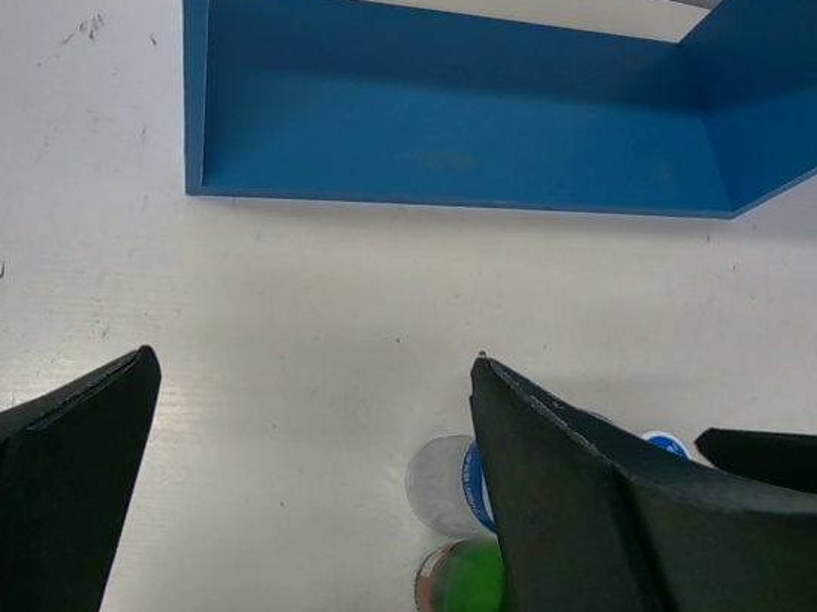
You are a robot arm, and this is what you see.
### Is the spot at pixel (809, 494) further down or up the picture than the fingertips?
Down

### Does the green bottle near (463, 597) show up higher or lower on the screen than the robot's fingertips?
Lower

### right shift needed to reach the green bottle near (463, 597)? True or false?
True

